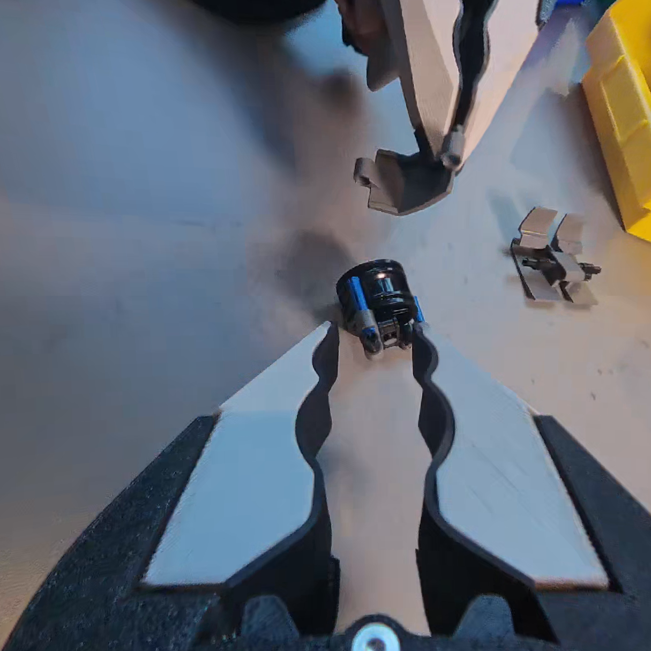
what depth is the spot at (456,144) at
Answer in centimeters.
15 centimeters

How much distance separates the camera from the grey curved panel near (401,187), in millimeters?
172 millimeters

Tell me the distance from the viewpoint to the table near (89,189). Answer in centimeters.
19 centimeters

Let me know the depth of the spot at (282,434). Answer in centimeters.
9 centimeters

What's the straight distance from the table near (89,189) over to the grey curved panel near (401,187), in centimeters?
12 centimeters

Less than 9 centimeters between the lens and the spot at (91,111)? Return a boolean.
false

